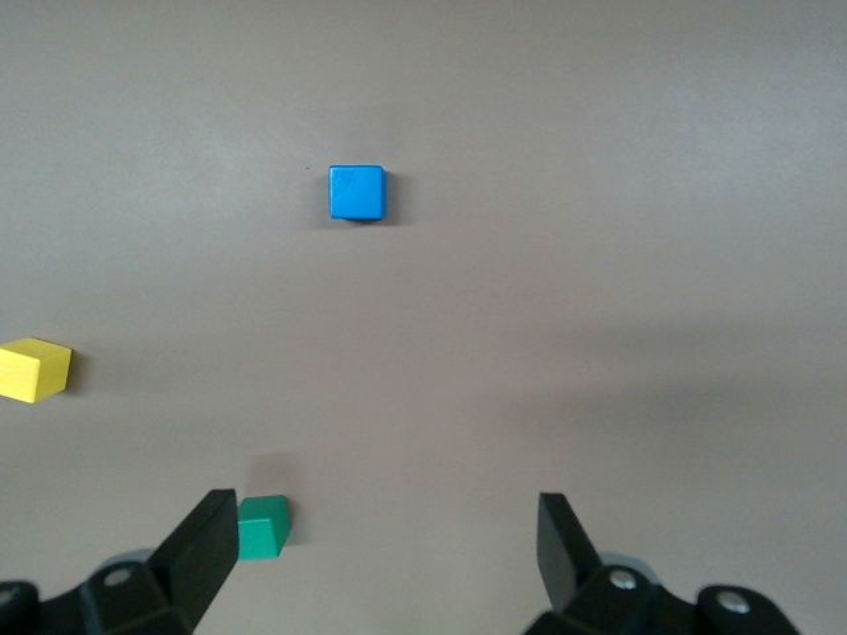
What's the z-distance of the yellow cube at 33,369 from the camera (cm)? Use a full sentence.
From where the picture was taken, the yellow cube at 33,369 is about 51.6 centimetres away.
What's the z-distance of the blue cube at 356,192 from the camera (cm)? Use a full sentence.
From where the picture was taken, the blue cube at 356,192 is about 47.9 centimetres away.
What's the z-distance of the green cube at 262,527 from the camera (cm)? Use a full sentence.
From where the picture was taken, the green cube at 262,527 is about 54.7 centimetres away.
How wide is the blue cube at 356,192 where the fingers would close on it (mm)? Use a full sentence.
The width across the blue cube at 356,192 works out to 54 millimetres.
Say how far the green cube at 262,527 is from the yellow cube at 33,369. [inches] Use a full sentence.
As the crow flies, the green cube at 262,527 to the yellow cube at 33,369 is 11.2 inches.
